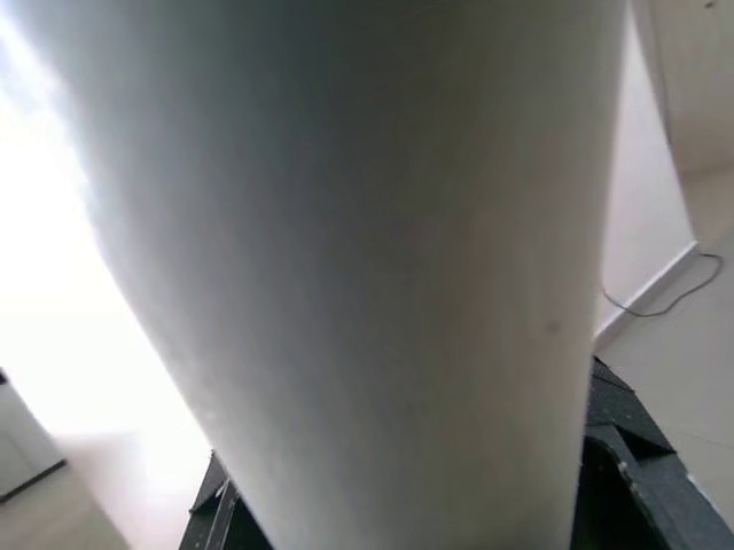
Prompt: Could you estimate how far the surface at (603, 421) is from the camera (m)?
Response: 0.066 meters

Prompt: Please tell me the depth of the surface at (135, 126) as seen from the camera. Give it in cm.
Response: 4.3 centimeters

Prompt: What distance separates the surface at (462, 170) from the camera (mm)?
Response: 44 millimeters

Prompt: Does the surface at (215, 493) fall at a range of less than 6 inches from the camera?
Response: yep

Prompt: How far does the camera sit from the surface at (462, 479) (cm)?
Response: 6.2 centimeters

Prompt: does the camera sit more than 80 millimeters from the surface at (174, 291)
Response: nope

